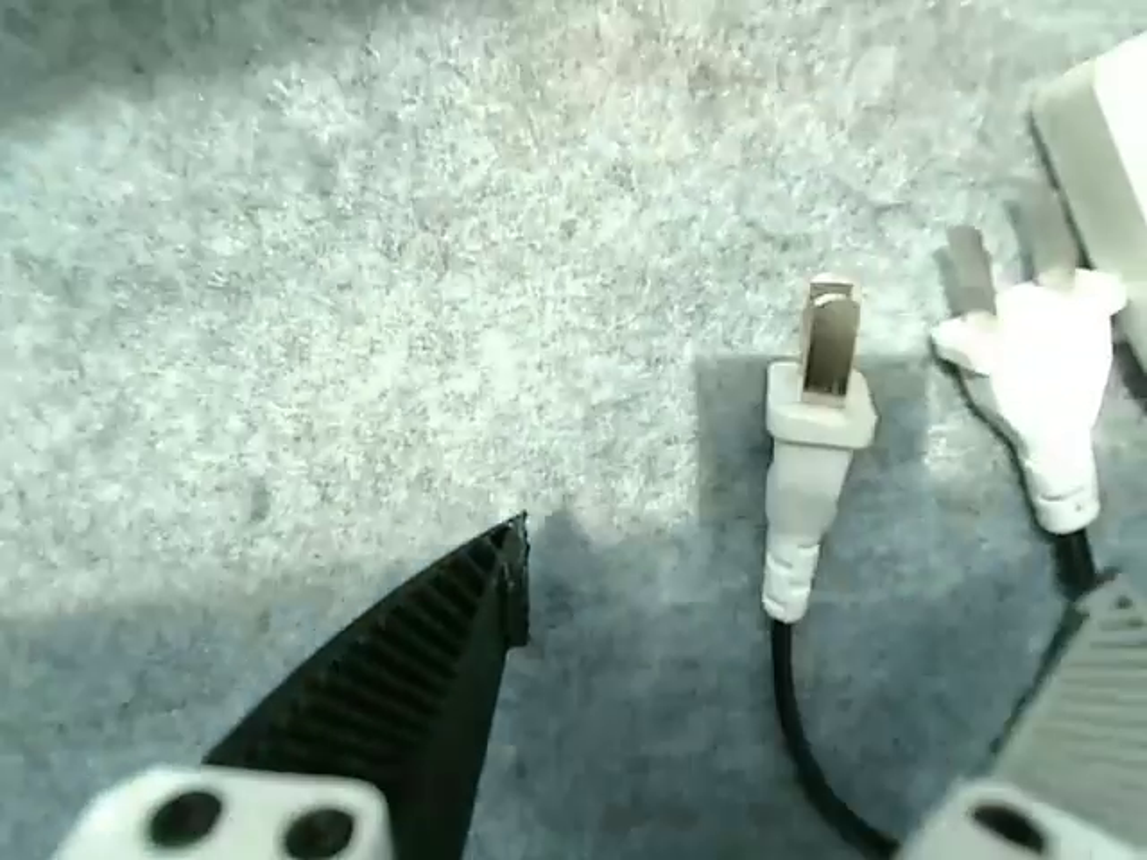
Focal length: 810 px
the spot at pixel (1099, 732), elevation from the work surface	5.0 cm
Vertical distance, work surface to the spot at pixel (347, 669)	4.3 cm
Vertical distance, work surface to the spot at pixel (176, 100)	0.0 cm
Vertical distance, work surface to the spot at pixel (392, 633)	3.5 cm
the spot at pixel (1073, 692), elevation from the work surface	4.3 cm
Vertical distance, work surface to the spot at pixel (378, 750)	5.3 cm
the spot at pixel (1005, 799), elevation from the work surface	6.3 cm
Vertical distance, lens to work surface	12.2 cm
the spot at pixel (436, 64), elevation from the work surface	0.0 cm
